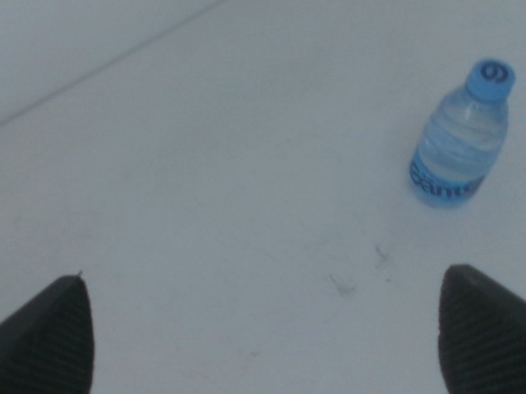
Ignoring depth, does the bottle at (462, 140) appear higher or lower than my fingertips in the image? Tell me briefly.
In the image, the bottle at (462, 140) appears higher than the fingertips.
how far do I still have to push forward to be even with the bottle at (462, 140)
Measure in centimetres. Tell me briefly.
32.8 centimetres.
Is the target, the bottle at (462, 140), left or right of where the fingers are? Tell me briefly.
Right!
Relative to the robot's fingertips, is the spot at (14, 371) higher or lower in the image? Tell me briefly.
In the image, the spot at (14, 371) appears lower than the robot's fingertips.
